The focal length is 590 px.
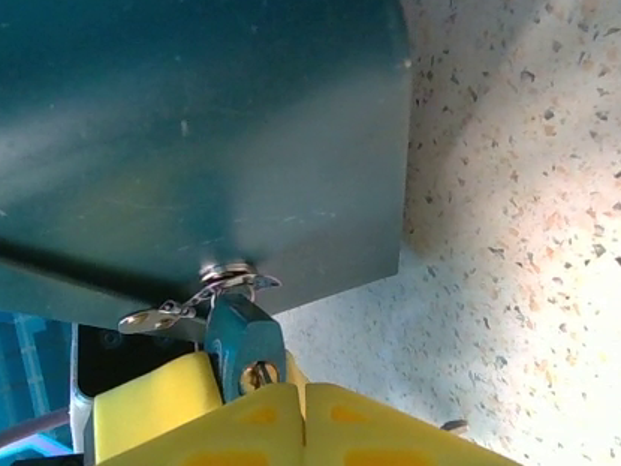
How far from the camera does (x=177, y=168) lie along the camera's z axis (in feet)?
0.243

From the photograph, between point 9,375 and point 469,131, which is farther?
point 9,375

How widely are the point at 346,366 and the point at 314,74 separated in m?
0.266

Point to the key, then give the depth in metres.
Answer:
[171,313], 0.143 metres

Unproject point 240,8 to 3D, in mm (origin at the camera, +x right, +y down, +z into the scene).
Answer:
(-8, -25, 63)

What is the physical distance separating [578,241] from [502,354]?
0.053 m

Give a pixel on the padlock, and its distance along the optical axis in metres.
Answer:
(243, 345), 0.114 metres

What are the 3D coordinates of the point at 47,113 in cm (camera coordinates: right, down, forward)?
(-2.8, -1.3, 6.2)

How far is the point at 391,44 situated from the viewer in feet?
0.220

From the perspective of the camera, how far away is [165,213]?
0.284 feet

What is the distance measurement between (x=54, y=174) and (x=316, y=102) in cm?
3.2

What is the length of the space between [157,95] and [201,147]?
0.010m

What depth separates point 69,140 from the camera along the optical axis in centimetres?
6.4

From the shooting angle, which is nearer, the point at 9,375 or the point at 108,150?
the point at 108,150

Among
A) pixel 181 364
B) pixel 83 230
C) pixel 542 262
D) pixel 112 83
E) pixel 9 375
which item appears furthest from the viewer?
pixel 9 375

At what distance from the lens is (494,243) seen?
165mm

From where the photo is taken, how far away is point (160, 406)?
0.124 m

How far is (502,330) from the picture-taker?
172mm

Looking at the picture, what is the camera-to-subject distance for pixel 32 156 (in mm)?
65
